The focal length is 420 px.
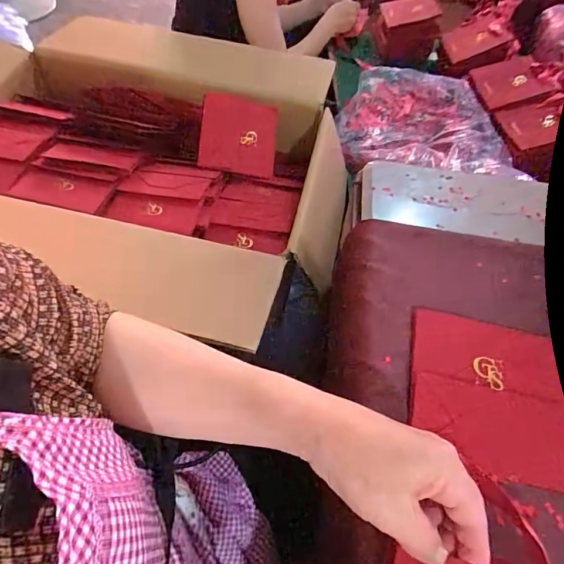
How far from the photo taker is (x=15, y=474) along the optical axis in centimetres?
17.6

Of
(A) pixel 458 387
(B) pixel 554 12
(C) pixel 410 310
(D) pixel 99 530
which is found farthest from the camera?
(B) pixel 554 12

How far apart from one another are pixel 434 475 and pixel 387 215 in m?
0.325

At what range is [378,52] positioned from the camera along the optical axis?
116.9cm

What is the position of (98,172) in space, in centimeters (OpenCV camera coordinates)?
(-29.6, -17.7, 68.2)

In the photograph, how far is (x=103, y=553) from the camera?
18.5 centimetres

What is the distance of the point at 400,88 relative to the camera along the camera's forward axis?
0.942 metres

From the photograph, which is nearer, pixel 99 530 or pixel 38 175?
pixel 99 530

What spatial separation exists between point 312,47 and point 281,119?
1.592 feet

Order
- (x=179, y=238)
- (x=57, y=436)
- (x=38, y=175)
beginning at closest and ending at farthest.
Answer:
(x=57, y=436) < (x=179, y=238) < (x=38, y=175)

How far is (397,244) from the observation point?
1.516 ft

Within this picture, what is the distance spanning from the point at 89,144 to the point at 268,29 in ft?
2.034

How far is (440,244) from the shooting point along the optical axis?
0.469 m

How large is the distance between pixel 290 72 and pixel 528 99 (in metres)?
0.513

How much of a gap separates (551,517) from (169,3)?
2.857 m

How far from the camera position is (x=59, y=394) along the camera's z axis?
23.9 centimetres

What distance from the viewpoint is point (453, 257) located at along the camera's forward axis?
46.2cm

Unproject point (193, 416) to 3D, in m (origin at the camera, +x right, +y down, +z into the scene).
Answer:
(-0.059, 0.090, 0.282)

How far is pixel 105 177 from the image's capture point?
680 mm

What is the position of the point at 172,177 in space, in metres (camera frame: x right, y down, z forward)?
(-0.187, -0.177, 0.719)

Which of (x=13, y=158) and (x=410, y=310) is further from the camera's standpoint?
(x=13, y=158)

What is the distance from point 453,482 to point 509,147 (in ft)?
2.669

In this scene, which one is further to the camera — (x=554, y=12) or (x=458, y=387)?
(x=554, y=12)
